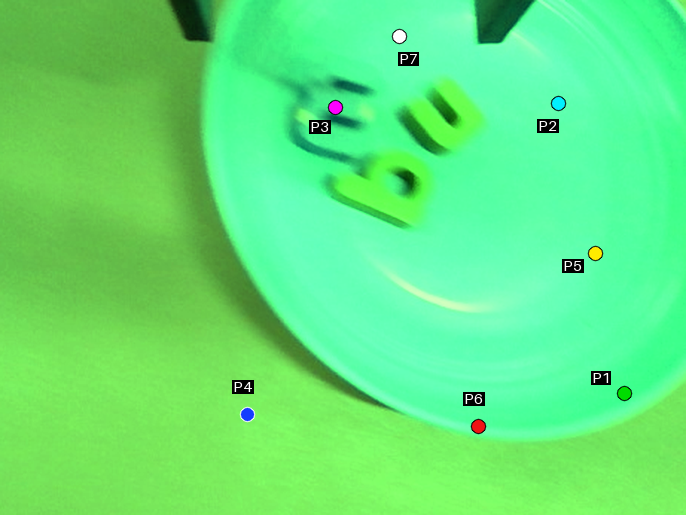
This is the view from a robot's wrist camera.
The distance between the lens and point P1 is 193 mm.
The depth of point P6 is 175 mm.
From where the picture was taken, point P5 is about 218 mm away.
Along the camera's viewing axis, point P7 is 212 mm out.
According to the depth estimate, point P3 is 196 mm from the camera.
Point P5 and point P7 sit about 109 mm from each other.
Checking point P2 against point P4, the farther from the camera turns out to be point P2.
